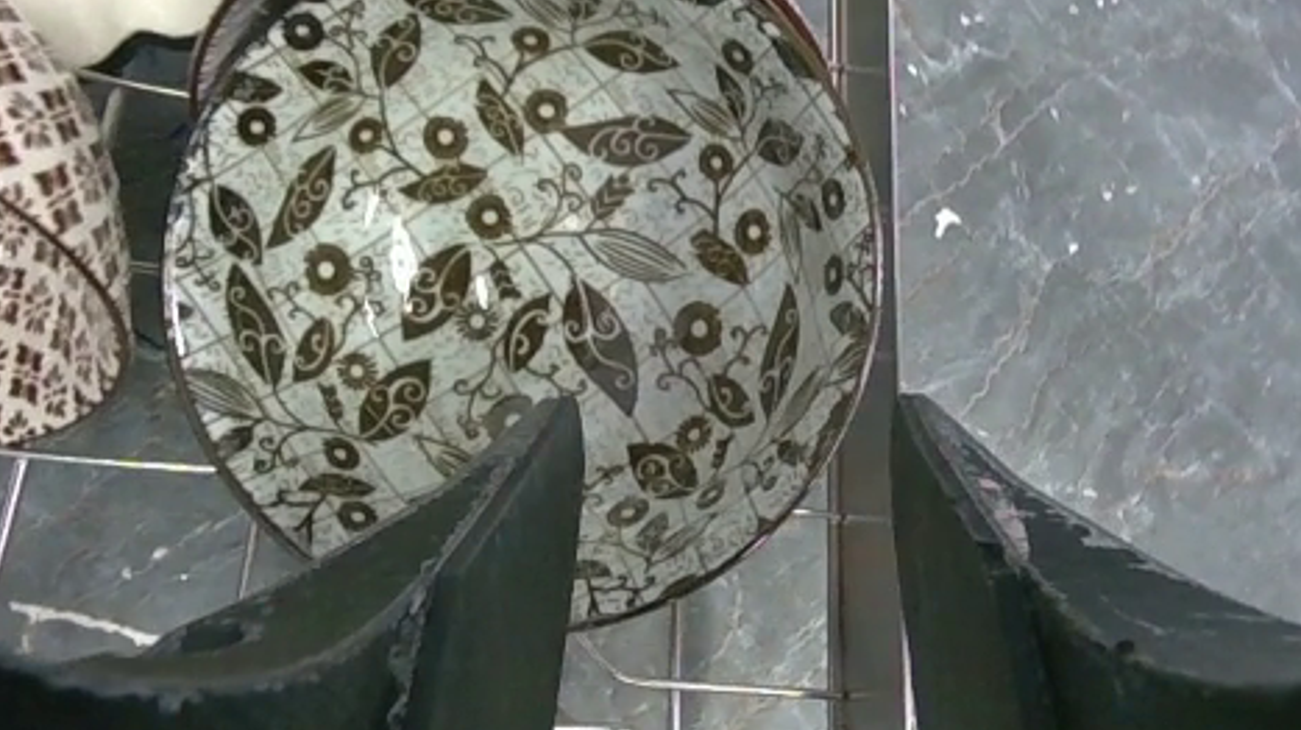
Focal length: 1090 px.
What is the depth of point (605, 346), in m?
0.205
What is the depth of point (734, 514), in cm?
18.6
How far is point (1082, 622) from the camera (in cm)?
7.4
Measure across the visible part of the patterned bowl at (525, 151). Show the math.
True size ≈ 11.2 cm
Opposite edges: (194, 136), (872, 307)
Size in the image = √((872 - 194)² + (307 - 136)²) = 699 px
